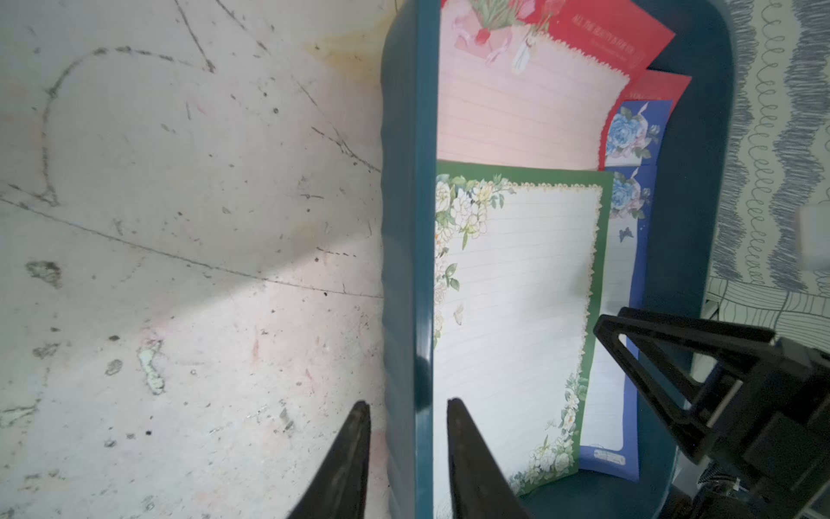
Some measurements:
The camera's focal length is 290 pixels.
> If the gripper moves 280 mm in the direction it points, is it still short of the stationery paper at (520,220), or not? (Y/N)
N
> Using the camera on my hand, how far up or down is the stationery paper at (520,220) from where I point?
Up by 18 mm
> Do I correct left or right to get aligned with the stationery paper at (520,220)?
Right
